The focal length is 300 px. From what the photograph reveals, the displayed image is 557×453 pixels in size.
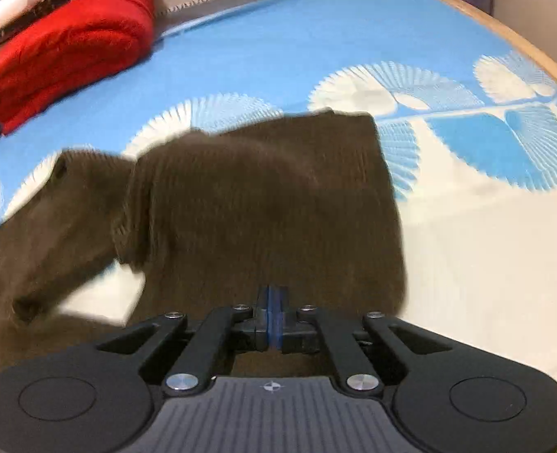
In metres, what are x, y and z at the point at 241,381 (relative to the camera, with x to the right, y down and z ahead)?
(-0.008, 0.033, 0.059)

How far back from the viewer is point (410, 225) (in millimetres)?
285

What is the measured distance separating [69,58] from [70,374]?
0.844 meters

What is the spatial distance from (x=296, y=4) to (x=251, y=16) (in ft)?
0.441

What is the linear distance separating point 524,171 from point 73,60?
95.7 cm

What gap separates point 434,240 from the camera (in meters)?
0.271

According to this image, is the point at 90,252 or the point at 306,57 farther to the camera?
the point at 306,57

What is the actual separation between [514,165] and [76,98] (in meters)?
0.950

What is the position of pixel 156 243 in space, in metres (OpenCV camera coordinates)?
(-0.106, 0.015, 0.255)

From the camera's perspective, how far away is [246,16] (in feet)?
2.308

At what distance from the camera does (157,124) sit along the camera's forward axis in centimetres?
47.0

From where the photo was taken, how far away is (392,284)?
0.216m

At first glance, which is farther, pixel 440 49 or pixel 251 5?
pixel 251 5

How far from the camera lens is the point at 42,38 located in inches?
18.89

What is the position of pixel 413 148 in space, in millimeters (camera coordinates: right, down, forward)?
(165, -95, 341)

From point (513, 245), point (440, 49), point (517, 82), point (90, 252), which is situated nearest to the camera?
point (513, 245)

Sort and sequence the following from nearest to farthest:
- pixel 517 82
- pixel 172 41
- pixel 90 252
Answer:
pixel 90 252, pixel 517 82, pixel 172 41

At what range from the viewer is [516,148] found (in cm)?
31.1

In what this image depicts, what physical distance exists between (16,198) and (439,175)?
28.76 inches

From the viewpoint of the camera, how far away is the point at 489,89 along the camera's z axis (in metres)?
0.382

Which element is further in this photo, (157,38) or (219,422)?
(157,38)

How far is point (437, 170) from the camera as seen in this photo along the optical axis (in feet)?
1.039

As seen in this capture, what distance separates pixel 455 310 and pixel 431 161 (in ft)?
0.588
